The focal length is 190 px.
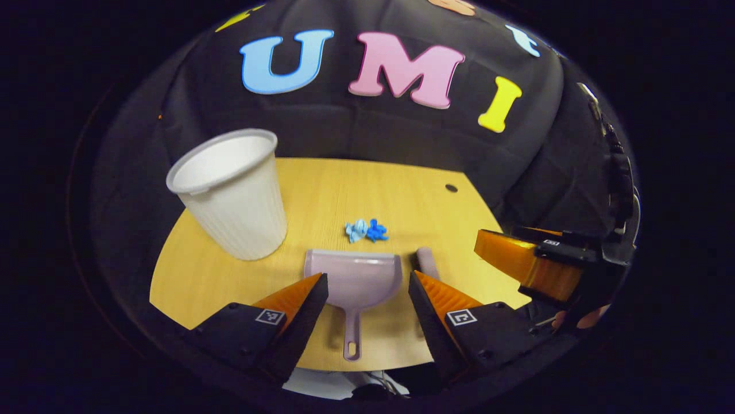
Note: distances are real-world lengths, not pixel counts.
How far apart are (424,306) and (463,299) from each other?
0.03m

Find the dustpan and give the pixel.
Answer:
[354, 278]

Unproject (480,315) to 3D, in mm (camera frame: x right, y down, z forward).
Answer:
(60, 63, 68)

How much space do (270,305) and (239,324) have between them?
0.110 ft

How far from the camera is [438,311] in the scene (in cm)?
8.6

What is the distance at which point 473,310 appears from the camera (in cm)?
7.4

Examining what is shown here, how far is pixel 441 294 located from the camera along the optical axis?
0.11 meters

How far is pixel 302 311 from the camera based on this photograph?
0.305 ft

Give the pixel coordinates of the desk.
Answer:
(241,276)

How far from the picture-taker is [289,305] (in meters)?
0.09

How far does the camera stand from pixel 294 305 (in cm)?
9.4

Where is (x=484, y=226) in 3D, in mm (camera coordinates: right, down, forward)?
(305, 51, 408)

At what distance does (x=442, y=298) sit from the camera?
0.10m

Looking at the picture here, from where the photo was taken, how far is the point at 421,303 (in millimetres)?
110
